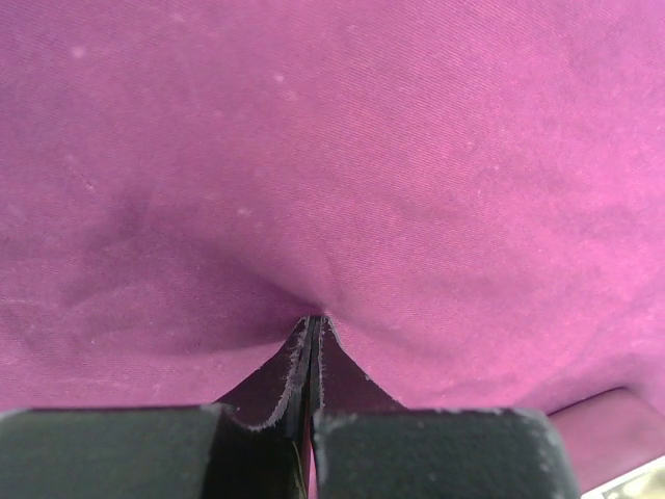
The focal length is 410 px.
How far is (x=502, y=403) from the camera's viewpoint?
202mm

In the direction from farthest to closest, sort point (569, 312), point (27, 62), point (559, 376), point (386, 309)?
point (559, 376), point (569, 312), point (386, 309), point (27, 62)

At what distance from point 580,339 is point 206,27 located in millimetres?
201

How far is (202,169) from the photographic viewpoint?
0.354ft

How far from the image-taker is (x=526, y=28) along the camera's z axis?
114mm

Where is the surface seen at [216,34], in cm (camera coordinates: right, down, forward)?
(-2.9, -5.1, 9.4)

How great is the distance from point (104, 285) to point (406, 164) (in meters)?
0.10

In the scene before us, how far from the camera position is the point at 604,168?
14.7cm

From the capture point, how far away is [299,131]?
11.0 cm

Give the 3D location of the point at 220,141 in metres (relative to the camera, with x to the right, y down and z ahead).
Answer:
(-0.031, -0.029, 0.106)

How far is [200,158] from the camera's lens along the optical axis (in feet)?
0.35

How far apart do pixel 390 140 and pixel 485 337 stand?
0.10 metres

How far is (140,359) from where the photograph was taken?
13.1 cm

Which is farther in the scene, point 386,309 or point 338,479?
point 386,309

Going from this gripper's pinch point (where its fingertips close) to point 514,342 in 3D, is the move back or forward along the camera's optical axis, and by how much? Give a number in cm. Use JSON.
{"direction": "forward", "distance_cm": 3.3}

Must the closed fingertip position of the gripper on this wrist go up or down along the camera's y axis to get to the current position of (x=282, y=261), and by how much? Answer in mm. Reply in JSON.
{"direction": "up", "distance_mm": 22}

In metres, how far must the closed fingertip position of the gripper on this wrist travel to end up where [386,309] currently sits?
0.03

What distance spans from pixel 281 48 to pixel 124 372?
111 mm

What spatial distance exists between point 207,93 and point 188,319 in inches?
2.73

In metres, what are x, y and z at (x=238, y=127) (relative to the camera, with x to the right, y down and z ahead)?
(-0.026, -0.033, 0.105)

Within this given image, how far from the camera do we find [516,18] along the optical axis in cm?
11.2

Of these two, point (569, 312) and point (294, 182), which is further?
point (569, 312)

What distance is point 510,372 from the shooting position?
190mm

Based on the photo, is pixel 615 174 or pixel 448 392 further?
pixel 448 392

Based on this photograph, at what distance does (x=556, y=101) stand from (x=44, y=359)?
7.03 inches

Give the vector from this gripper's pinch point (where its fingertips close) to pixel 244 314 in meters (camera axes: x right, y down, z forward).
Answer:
(-0.023, -0.004, -0.015)

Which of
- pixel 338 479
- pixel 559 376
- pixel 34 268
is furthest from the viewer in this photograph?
pixel 559 376
